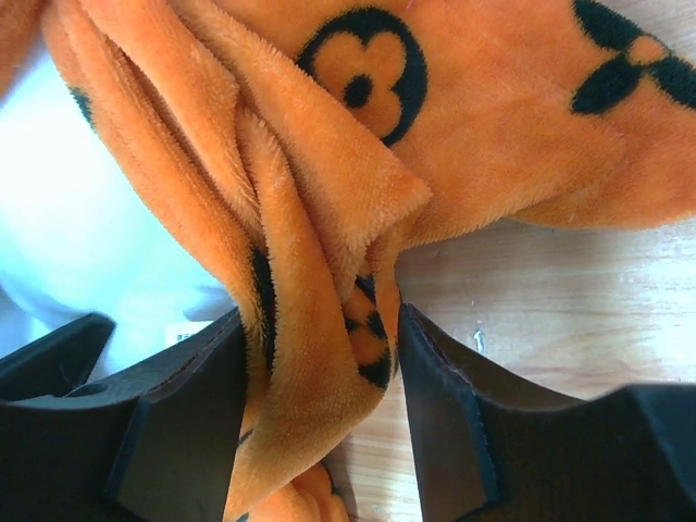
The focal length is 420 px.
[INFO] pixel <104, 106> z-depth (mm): 113
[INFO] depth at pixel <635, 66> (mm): 129
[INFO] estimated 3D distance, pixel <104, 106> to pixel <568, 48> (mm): 141
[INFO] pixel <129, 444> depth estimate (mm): 62
